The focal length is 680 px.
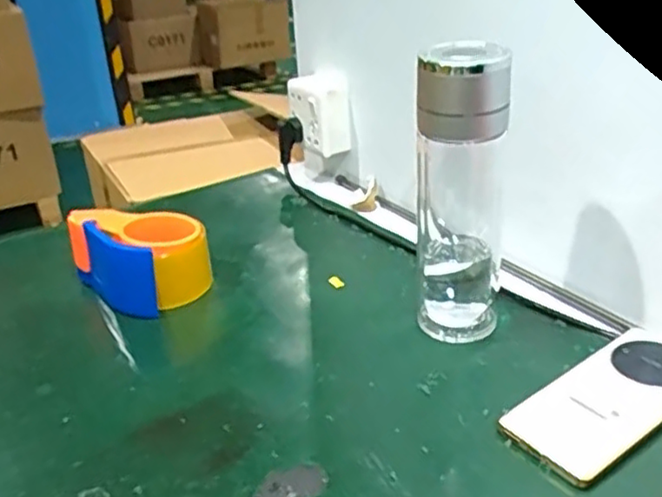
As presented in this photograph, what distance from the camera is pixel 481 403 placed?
1.678 feet

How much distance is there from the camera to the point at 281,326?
0.621 m

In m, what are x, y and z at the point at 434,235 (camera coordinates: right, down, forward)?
(0.089, -0.011, 0.586)

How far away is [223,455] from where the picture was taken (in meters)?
0.481

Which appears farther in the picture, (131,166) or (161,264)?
(131,166)

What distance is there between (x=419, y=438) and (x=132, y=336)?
0.974ft

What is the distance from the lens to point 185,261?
2.187 ft

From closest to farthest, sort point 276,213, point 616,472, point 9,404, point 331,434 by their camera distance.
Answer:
point 616,472 → point 331,434 → point 9,404 → point 276,213

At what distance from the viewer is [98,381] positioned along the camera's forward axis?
22.34 inches

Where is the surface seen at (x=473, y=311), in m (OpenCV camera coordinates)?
(0.125, 0.056, 0.602)

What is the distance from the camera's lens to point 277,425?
19.90 inches

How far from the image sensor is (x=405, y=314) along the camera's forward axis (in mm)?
632

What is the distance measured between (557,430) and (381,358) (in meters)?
0.157

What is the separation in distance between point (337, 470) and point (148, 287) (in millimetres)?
284

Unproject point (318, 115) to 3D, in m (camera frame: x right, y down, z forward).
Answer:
(-0.016, -0.167, 0.857)

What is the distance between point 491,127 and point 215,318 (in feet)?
1.038

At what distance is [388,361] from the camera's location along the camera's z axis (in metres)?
0.568

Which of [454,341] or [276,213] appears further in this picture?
[276,213]

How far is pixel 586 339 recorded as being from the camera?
1.879 feet

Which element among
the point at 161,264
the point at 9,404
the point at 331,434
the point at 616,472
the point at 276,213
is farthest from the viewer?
the point at 276,213

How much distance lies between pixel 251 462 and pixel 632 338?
1.038 feet

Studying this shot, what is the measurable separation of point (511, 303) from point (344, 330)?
0.156m

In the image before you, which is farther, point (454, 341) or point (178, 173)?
point (178, 173)
